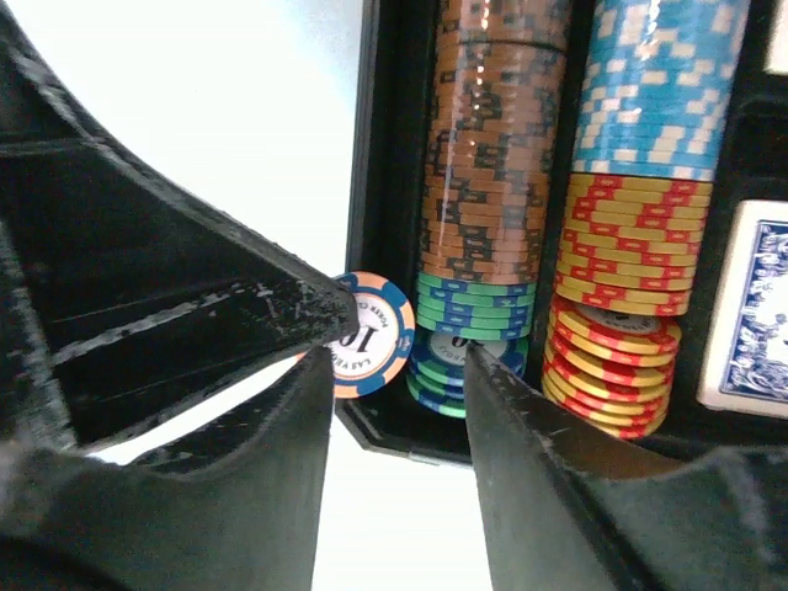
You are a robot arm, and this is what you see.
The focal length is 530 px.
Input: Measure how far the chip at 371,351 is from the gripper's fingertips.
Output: 1.6 centimeters
